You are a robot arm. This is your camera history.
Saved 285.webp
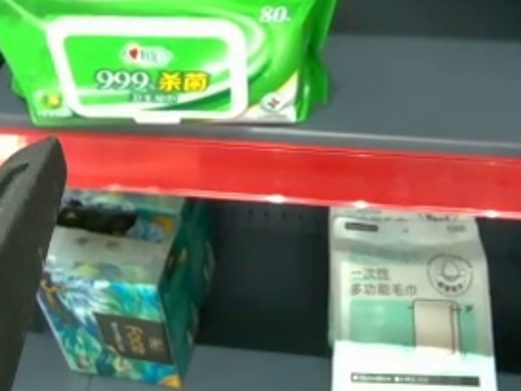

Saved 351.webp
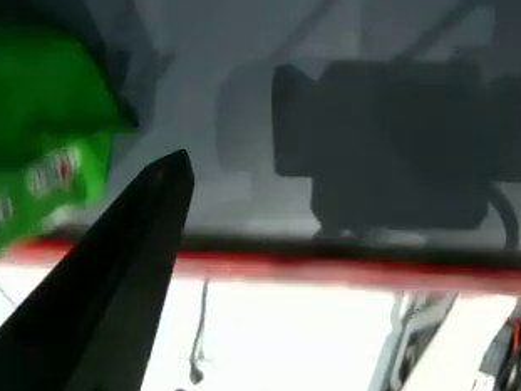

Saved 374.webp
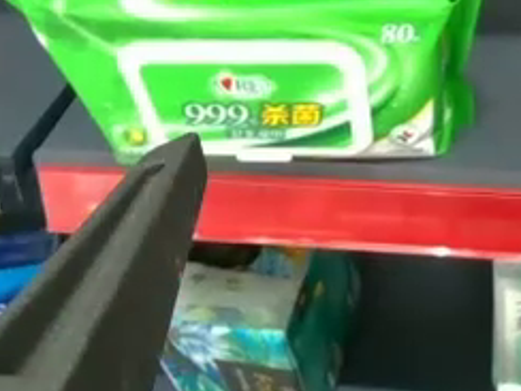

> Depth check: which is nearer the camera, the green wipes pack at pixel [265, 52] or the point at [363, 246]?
green wipes pack at pixel [265, 52]
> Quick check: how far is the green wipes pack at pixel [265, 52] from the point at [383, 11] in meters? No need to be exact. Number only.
0.05
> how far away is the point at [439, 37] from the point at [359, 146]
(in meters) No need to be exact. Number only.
0.07
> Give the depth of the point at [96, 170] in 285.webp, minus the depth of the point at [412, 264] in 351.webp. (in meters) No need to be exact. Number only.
0.23
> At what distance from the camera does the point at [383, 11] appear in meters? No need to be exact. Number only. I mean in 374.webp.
0.30
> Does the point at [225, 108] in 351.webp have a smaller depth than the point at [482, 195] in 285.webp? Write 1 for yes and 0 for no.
1
